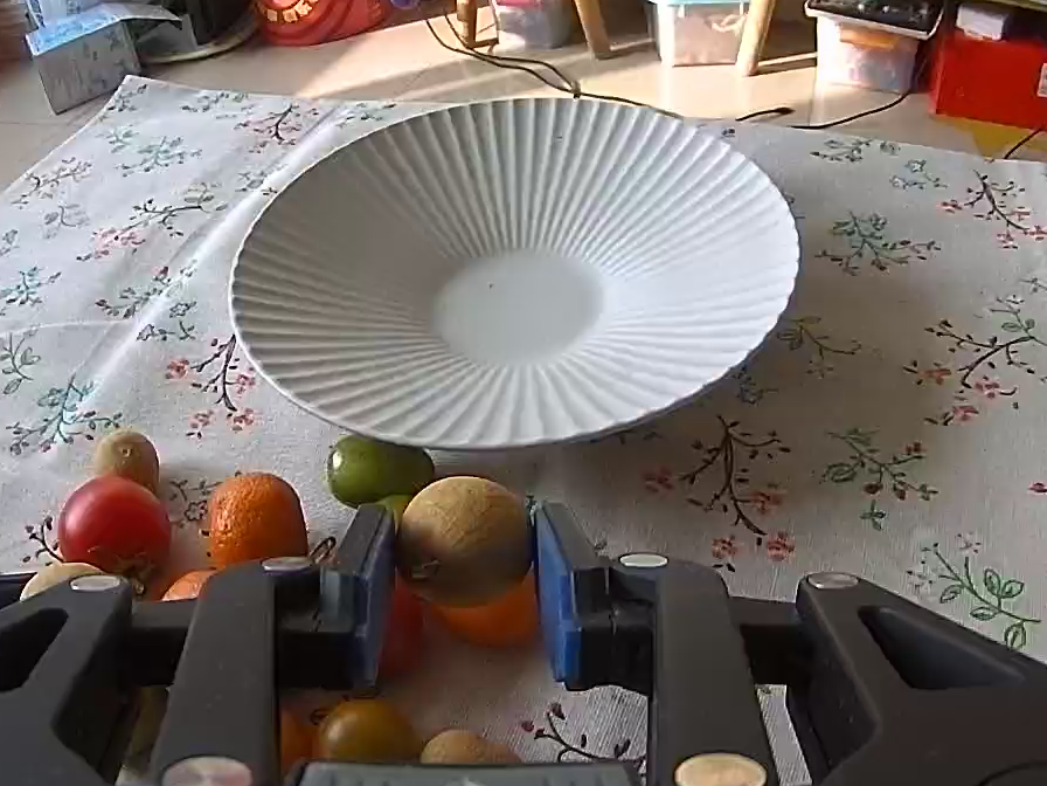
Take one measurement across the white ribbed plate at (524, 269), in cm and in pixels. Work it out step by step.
Actual size: about 20.0 cm
Edges: (230, 300), (797, 247)
Size in pixels = sqrt((797 - 230)^2 + (300 - 247)^2) = 569 px
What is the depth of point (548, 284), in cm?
34.1
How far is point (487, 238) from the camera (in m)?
0.362
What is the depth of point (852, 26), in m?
1.030
